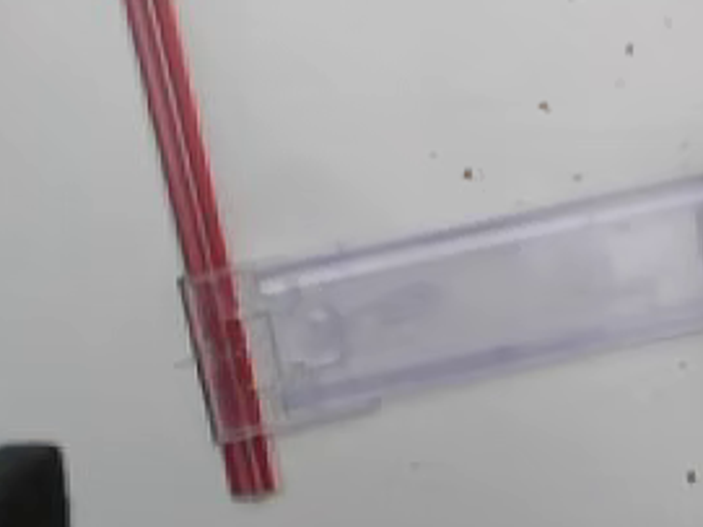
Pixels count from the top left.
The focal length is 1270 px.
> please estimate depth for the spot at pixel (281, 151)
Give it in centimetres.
The depth is 28.8 cm.
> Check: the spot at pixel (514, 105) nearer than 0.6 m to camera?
yes
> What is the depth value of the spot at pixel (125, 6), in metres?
Its depth is about 0.288 m.
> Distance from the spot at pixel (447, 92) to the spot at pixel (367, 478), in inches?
It comes to 3.5 in.
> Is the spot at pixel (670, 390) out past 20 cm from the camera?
yes
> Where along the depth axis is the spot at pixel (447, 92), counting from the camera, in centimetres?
About 28.4 cm.
